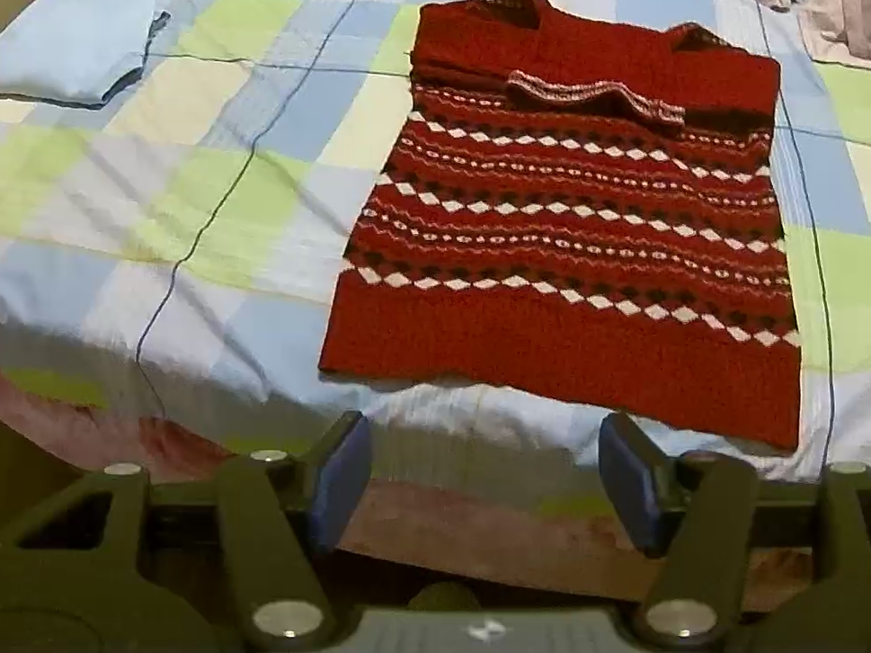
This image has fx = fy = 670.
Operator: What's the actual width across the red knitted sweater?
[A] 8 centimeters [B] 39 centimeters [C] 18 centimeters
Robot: B
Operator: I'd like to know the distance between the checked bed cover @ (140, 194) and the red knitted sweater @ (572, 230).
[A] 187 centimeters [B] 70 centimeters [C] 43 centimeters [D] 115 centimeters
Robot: C
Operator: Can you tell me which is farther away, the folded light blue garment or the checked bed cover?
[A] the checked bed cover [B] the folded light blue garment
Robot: B
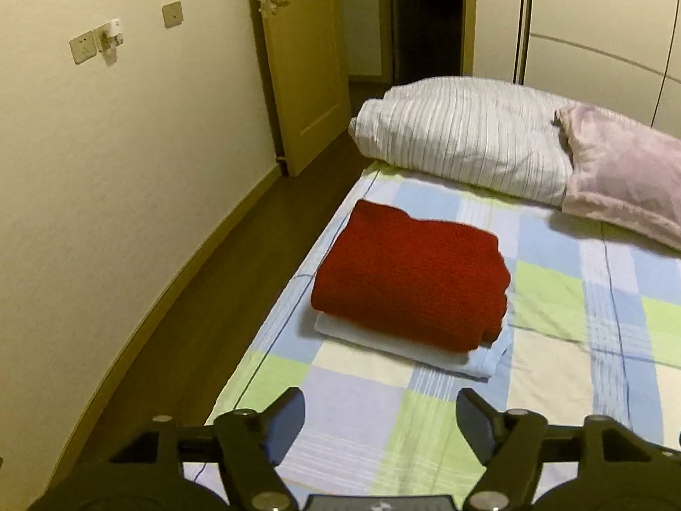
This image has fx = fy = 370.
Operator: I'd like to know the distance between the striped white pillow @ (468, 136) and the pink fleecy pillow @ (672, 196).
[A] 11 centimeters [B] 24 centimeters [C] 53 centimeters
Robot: C
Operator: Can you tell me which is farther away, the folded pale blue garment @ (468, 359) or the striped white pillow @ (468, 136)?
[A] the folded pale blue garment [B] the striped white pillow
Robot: B
